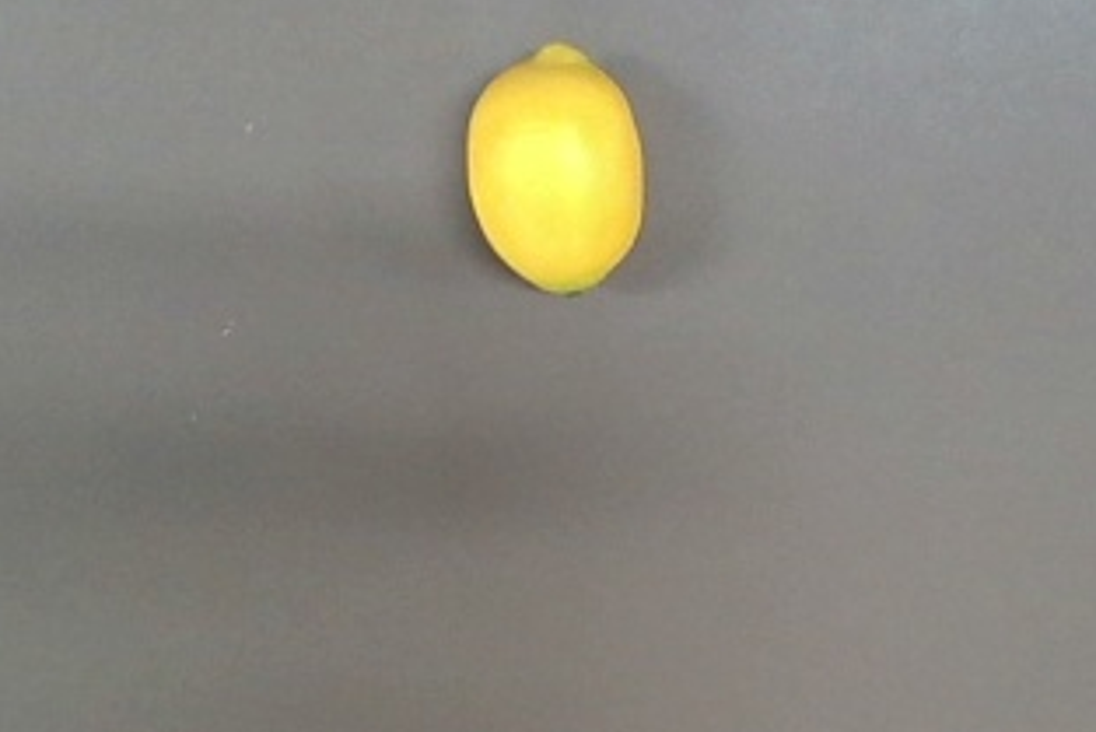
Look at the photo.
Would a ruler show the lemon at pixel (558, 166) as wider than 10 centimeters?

no

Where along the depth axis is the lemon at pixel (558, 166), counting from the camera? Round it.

48 centimeters

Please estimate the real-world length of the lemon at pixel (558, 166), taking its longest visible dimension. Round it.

9 centimeters

